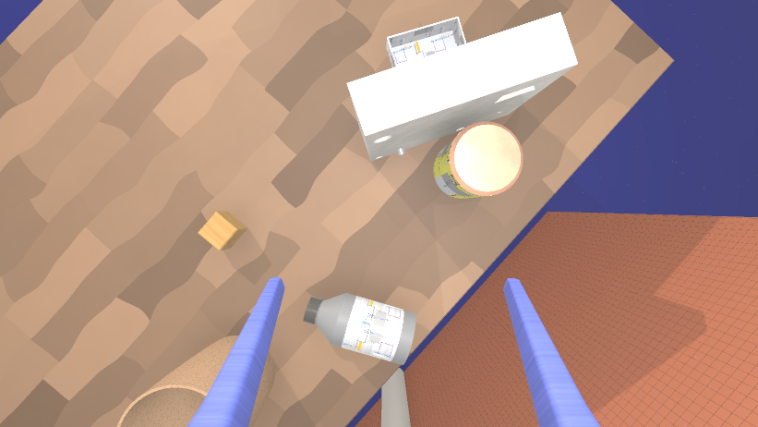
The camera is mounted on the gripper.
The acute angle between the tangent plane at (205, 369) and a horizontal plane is 89 deg.
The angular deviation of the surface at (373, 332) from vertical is 79 deg.
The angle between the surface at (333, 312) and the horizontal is 43 deg.
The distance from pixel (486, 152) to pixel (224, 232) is 310 millimeters.
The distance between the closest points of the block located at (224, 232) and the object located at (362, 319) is 119 millimeters.
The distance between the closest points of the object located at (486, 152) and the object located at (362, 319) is 152 millimeters.
